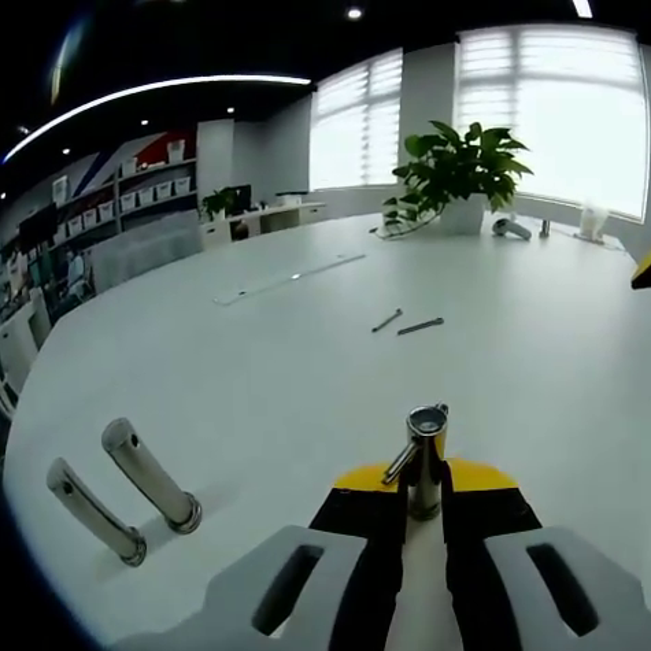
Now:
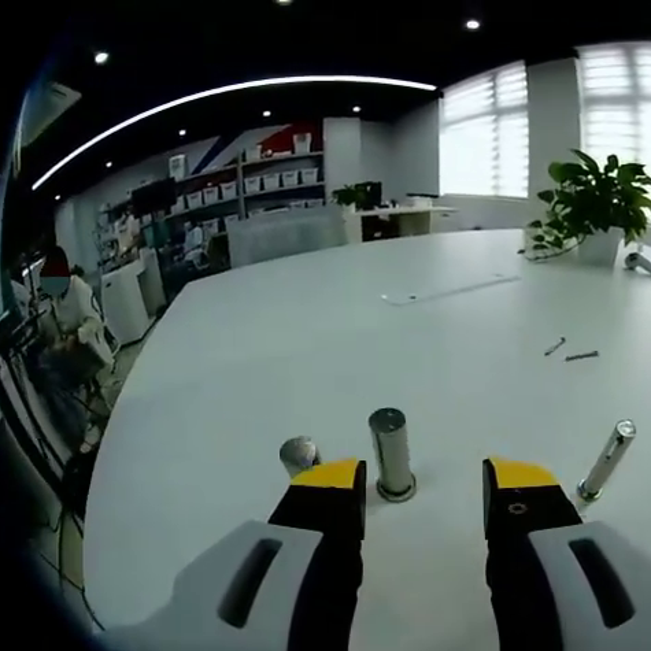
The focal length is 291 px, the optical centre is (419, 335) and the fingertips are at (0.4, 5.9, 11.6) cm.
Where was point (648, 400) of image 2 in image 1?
[518, 366]
